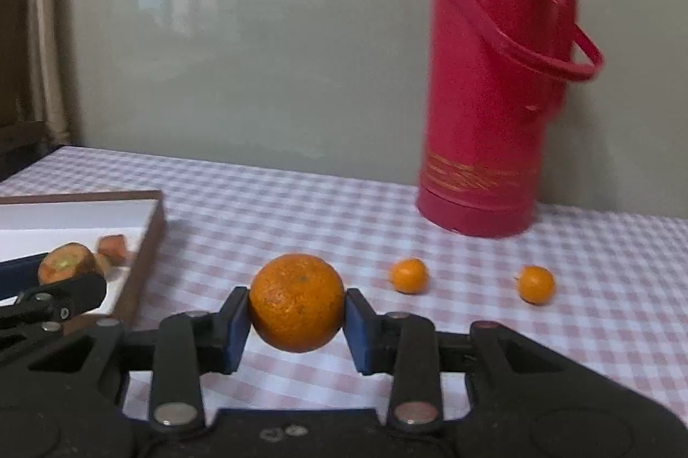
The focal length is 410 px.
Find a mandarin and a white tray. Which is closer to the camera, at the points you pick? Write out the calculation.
Mandarin: pixel (298, 303), depth ≈ 12.7 cm
White tray: pixel (34, 221), depth ≈ 42.6 cm
Depths: 12.7 < 42.6
Closer to the camera: mandarin
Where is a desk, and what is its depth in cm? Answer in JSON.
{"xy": [609, 349], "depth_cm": 24.6}
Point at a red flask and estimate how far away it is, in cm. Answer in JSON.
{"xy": [494, 92], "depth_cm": 36.3}
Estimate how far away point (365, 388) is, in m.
0.249
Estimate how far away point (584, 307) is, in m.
0.298
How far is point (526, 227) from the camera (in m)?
0.428
